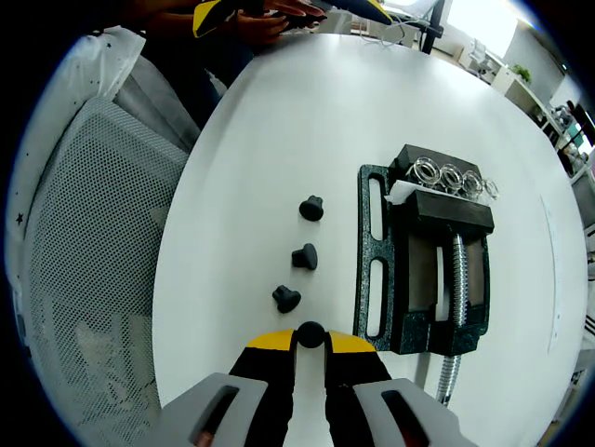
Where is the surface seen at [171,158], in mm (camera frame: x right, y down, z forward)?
(-154, -89, 173)

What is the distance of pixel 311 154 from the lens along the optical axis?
0.565 feet

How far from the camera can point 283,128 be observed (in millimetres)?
185

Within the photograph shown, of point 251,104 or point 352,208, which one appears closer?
point 352,208

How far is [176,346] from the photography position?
126mm

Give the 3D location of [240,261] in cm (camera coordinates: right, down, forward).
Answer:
(-5.1, 1.9, 14.6)

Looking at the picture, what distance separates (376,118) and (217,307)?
247 mm

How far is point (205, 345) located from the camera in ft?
0.417

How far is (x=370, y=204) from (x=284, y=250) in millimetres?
78

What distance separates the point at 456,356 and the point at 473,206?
10.5 centimetres

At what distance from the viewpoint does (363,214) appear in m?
0.148

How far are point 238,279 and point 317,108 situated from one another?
0.198 m

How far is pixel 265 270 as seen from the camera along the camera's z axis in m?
0.143

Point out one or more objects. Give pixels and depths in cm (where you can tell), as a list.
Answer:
- mesh chair [85, 270]
- vise [428, 270]: 11.3 cm
- loose stoppers [305, 257]: 13.2 cm

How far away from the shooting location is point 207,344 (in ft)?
0.418

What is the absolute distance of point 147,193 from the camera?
15.9 centimetres

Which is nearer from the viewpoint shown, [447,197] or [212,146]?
[447,197]

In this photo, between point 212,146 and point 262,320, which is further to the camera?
point 212,146
